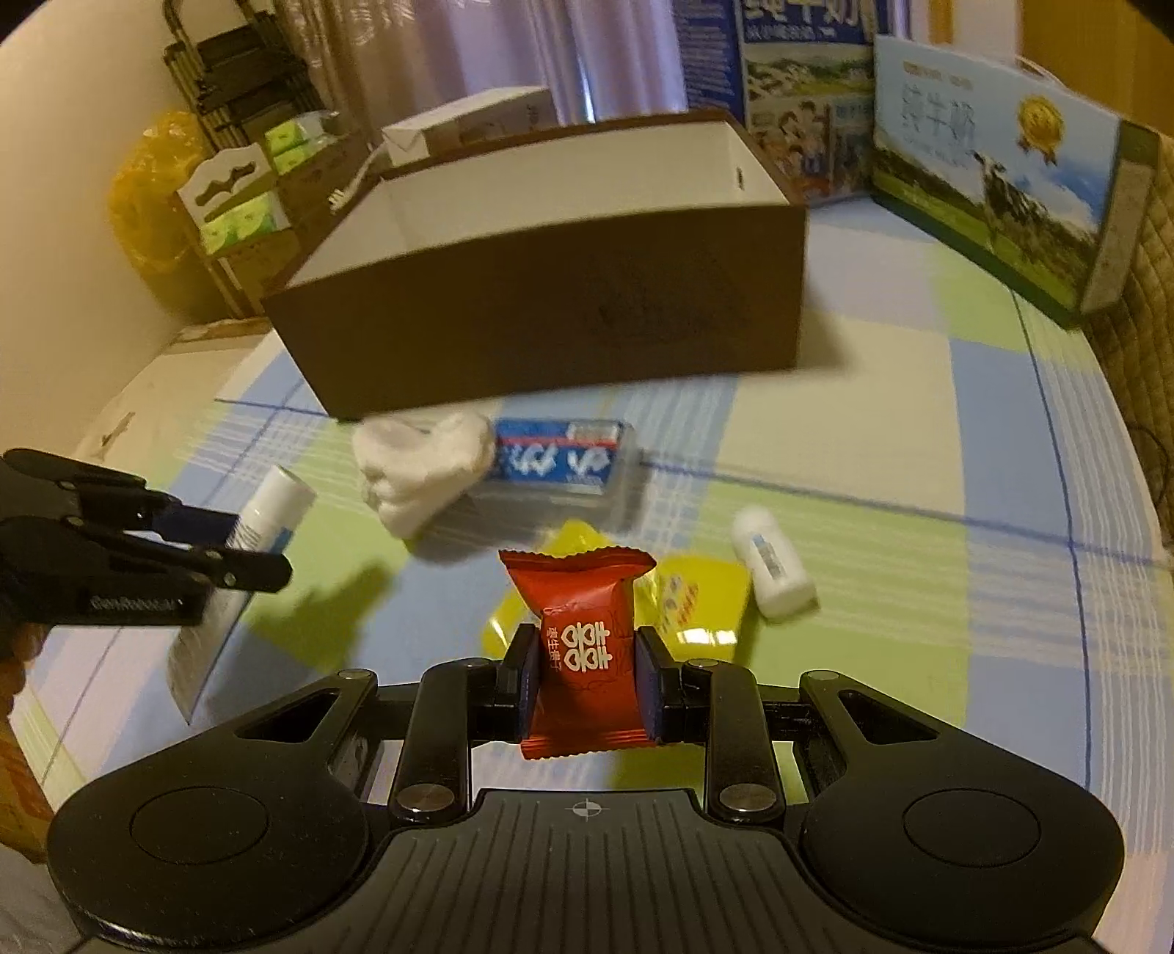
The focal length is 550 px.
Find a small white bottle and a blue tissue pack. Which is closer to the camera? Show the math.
Small white bottle: pixel (775, 569), depth ~ 22.3 cm
Blue tissue pack: pixel (561, 458), depth ~ 28.1 cm
Comparison: 22.3 < 28.1
Closer to the camera: small white bottle
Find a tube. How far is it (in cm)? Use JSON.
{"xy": [257, 520], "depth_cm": 22.1}
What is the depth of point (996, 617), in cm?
20.7
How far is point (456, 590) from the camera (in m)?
0.276
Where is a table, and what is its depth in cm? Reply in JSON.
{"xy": [916, 660], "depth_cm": 20.7}
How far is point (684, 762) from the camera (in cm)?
20.3
